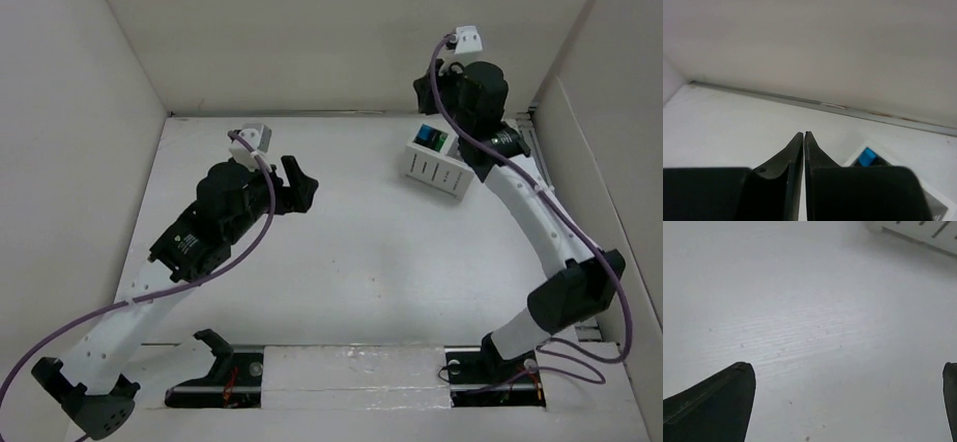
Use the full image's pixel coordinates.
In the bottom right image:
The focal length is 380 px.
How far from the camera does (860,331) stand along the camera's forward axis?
519 mm

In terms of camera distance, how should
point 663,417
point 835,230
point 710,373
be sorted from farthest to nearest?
point 835,230
point 710,373
point 663,417

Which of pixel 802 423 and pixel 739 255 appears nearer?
pixel 802 423

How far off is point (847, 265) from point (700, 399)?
0.46m

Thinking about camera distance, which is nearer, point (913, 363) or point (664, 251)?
point (664, 251)

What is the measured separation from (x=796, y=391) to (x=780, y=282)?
0.15 m

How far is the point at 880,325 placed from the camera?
530 millimetres

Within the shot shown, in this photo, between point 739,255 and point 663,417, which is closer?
point 663,417

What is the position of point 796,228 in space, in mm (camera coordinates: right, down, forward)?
(-18, -147, 550)

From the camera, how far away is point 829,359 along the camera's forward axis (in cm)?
49.4

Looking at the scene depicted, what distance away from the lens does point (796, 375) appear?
18.78 inches

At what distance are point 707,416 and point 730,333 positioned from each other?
0.37 metres

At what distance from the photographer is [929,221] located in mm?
538

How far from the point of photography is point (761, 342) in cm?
48.0

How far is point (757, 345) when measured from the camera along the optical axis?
477 millimetres

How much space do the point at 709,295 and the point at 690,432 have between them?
40.1cm

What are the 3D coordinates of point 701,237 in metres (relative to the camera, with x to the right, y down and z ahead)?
(-0.137, -0.119, 0.508)

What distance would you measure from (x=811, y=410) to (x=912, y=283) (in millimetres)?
253

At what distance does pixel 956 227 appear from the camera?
0.54 meters

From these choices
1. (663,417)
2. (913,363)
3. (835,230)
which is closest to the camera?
(663,417)

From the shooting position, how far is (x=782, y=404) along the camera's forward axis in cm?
46.1

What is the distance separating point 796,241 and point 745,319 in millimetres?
138

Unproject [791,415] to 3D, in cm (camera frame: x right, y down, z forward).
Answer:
(-2.1, 9.8, 45.8)
